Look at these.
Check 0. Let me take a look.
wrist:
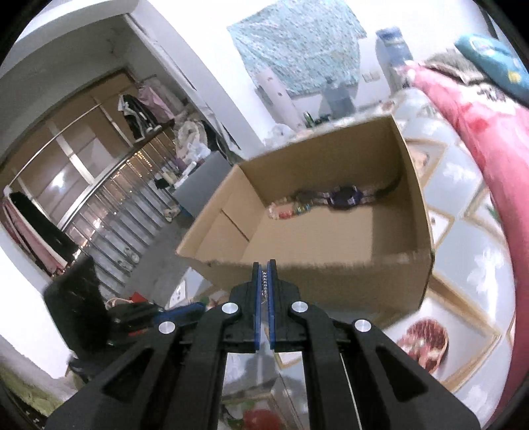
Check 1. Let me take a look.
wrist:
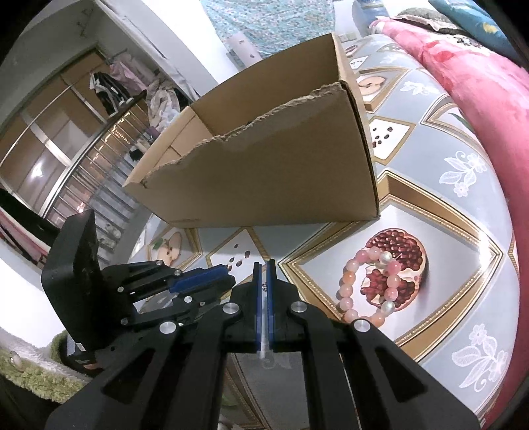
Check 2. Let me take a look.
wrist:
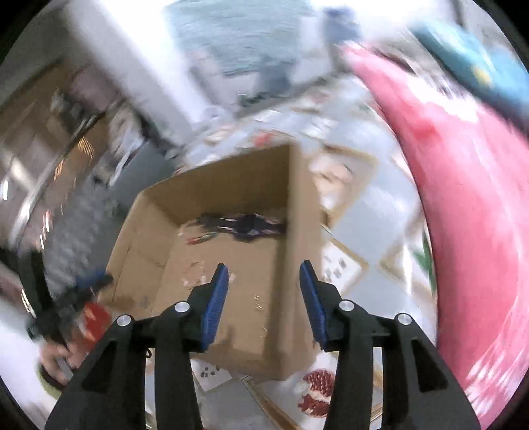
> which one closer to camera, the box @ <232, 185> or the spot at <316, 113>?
the box @ <232, 185>
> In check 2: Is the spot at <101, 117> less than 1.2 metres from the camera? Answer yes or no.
no
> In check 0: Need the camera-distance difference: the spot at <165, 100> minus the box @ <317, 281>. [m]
1.91 metres
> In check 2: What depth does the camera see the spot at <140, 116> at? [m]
1.61 metres
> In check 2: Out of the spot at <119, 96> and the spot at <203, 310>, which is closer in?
the spot at <203, 310>
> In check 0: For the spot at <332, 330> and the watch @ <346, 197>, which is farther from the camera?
the watch @ <346, 197>
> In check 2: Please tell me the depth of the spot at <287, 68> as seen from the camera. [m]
1.62 metres
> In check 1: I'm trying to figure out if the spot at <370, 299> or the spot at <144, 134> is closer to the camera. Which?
the spot at <370, 299>
